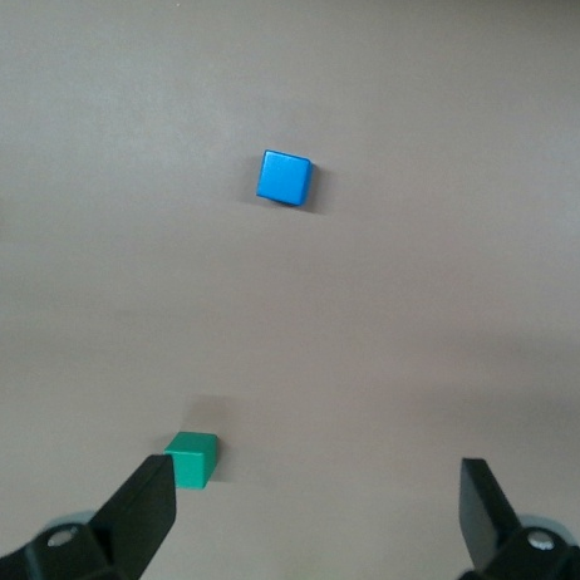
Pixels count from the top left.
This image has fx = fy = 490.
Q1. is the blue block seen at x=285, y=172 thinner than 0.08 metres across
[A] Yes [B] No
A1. [A] Yes

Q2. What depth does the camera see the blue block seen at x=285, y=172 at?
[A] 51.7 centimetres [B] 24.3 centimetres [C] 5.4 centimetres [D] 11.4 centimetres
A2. [A] 51.7 centimetres

